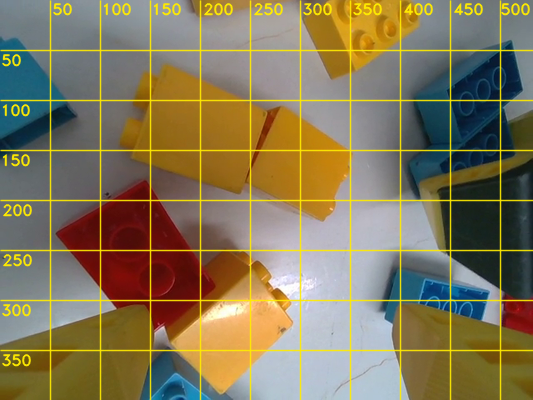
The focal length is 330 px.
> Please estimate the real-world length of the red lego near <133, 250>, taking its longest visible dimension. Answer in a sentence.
My estimate is 0.048 m.
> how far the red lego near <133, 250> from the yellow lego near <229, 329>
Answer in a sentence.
I'd say 0.045 m.
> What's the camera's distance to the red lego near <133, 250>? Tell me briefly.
0.112 m or so.
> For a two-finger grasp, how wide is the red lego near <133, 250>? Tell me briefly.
Around 0.031 m, I'd say.
